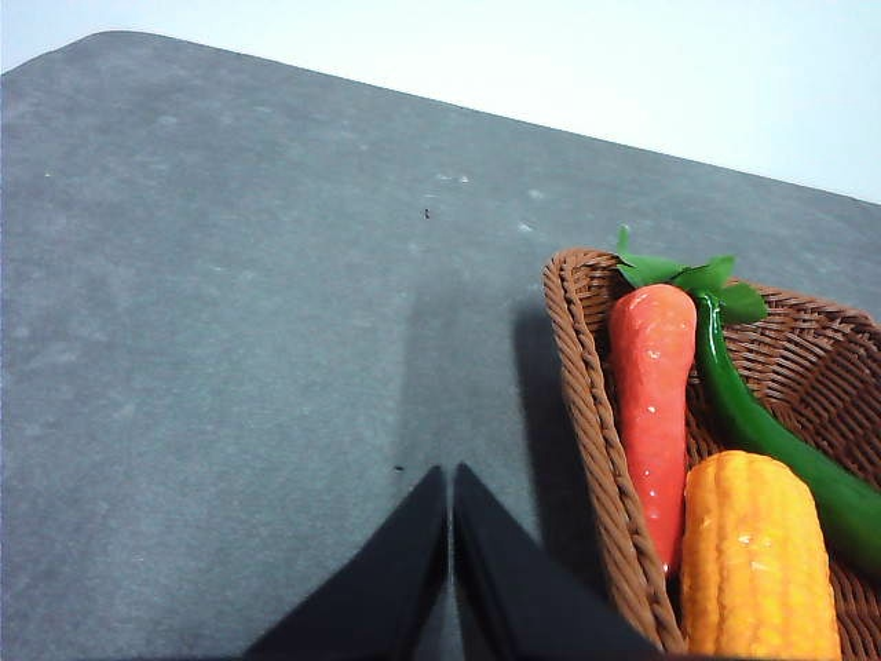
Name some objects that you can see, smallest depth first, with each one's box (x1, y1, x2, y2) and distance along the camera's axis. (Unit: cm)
1. yellow corn cob: [681, 450, 841, 660]; 19.5 cm
2. red carrot: [610, 284, 697, 574]; 28.9 cm
3. brown wicker basket: [544, 248, 881, 660]; 35.4 cm

